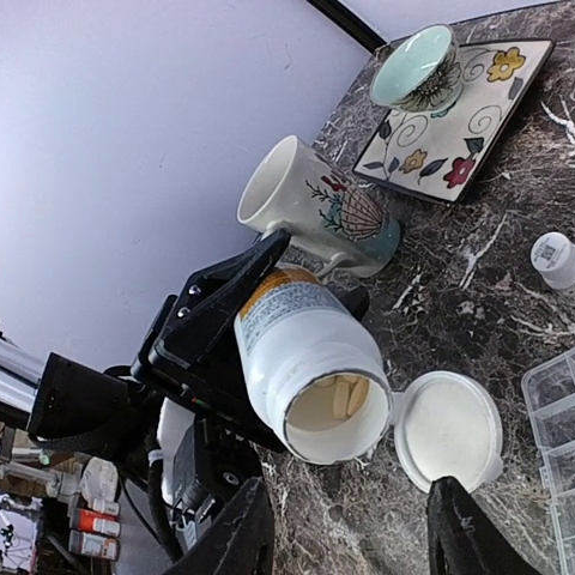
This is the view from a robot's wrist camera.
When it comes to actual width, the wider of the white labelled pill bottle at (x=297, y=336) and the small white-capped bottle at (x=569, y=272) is the white labelled pill bottle.
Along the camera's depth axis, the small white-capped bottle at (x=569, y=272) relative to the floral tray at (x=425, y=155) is closer.
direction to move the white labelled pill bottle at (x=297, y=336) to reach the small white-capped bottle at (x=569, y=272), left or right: right
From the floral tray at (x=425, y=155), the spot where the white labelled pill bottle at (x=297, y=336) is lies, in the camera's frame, 0.097 m to the left, 0.155 m down and 0.278 m back.
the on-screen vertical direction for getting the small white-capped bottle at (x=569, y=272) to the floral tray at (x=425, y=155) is up
